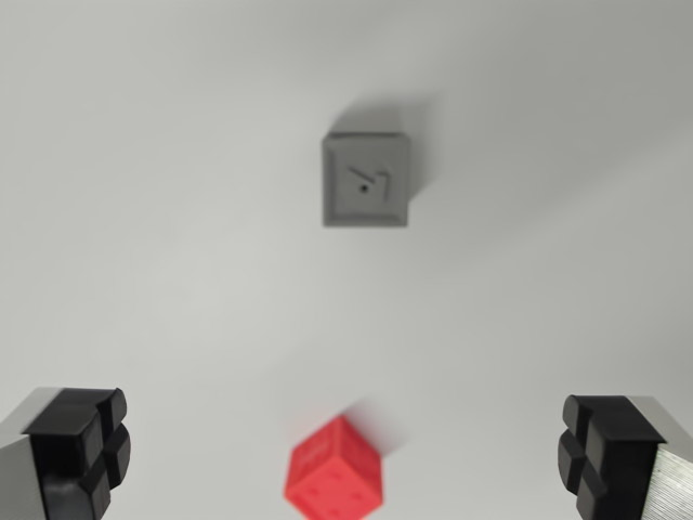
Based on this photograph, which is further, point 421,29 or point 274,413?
point 274,413

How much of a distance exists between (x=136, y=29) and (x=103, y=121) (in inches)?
2.61

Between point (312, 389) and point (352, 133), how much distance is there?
0.203m

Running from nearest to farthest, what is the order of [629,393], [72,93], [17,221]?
[72,93], [17,221], [629,393]

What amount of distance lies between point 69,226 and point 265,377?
184 mm

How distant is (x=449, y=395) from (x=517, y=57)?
0.835 feet

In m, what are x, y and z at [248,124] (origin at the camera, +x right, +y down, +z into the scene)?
(-0.073, -0.095, 0.380)

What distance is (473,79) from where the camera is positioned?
368mm

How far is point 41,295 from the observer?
0.421 metres

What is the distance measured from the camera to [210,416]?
17.67 inches

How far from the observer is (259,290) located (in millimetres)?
416

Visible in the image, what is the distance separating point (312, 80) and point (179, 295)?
0.614 ft

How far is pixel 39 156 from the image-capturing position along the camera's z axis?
15.35 inches

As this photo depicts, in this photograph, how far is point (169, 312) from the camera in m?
0.423

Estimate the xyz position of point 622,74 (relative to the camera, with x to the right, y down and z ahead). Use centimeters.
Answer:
(17.7, -12.4, 36.5)

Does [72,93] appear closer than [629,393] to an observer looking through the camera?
Yes

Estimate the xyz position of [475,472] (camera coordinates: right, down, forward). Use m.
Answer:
(0.101, 0.176, 0.459)

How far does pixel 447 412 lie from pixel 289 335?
0.142 meters

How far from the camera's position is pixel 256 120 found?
0.379 meters

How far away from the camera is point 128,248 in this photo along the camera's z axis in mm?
409

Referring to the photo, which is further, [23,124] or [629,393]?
[629,393]

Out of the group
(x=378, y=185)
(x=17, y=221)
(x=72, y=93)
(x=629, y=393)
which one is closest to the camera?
(x=378, y=185)

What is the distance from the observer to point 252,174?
0.390 meters
